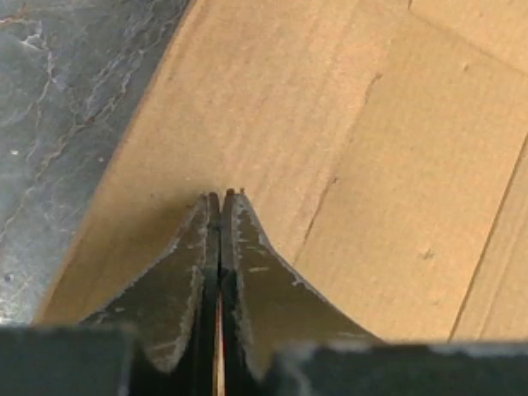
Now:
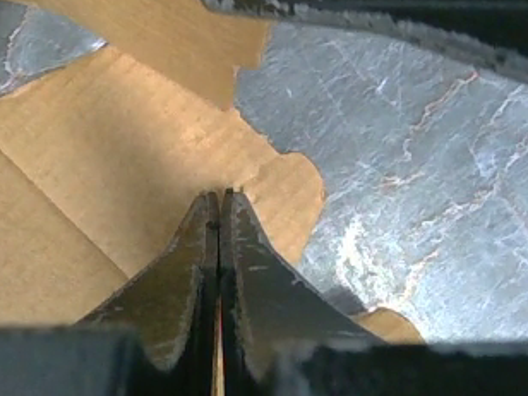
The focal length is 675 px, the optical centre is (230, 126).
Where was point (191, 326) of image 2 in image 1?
on the gripper
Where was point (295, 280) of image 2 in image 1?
on the gripper
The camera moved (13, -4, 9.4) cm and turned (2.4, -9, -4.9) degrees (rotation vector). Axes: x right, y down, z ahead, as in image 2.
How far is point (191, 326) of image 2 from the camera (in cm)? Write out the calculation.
In image 1: it moves with the camera, so can't triangulate
Estimated depth ≈ 7.8 cm
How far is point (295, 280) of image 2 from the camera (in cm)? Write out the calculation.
In image 1: it moves with the camera, so can't triangulate
Estimated depth ≈ 9.6 cm
